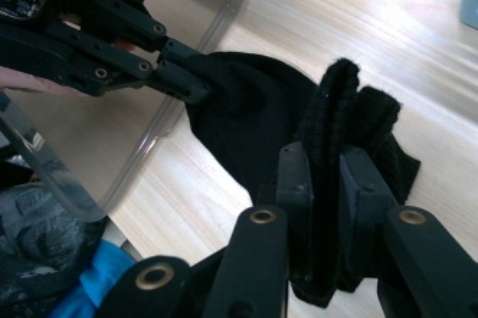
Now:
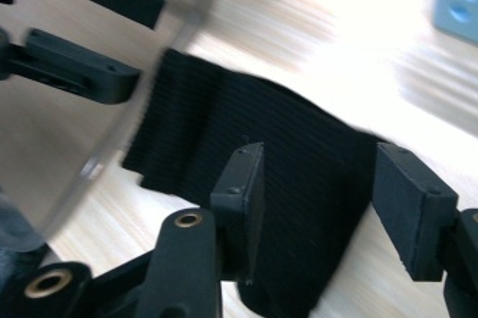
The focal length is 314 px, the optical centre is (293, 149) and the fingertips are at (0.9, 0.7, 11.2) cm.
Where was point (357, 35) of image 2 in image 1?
[383, 29]
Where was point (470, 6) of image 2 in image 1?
out of view
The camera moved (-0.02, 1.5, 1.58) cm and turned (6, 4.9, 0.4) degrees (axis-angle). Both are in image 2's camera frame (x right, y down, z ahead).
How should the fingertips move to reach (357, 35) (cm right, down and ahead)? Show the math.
Same point in image 1: (383, 29)
Lens distortion: small
Corrected for the turn = (383, 29) rotated by (-6, -4.9, -0.4) degrees = (351, 67)
Parallax in y = 67 - 35 = 32 px
Pixels from centre = 67 - 149 = -82 px
Depth = (focal length · move down - pixels from centre · move ahead) / parallax = (314 · 1.5 - (-82) · 1.58) / 32 = (471 - (-129.56)) / 32 = 600.56 / 32 = 18.8 cm
Right of the camera = (x - centre x) · depth / focal length = (357 - 293) · 18.8 / 314 = 3.8 cm
Down from the camera = (y - centre y) · depth / focal length = (35 - 149) · 18.8 / 314 = -6.8 cm
Offset = (right, down, depth) - fingertips = (3.8, -6.8, 18.8) - (0.9, 0.7, 11.2) = (2.9, -7.5, 7.6) cm
If I closed now, would that point be between the fingertips? no
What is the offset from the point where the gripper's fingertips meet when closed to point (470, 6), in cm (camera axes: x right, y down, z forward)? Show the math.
Same point in image 1: out of view, so can't triangulate
Estimated depth ≈ 14.4 cm
Right of the camera = (x - centre x) · depth / focal length = (470 - 293) · 14.4 / 314 = 8.1 cm
Down from the camera = (y - centre y) · depth / focal length = (6 - 149) · 14.4 / 314 = -6.6 cm
Offset = (right, down, depth) - fingertips = (8.1, -6.6, 14.4) - (0.9, 0.7, 11.2) = (7.2, -7.3, 3.2) cm
If I closed now, would that point be between the fingertips? no
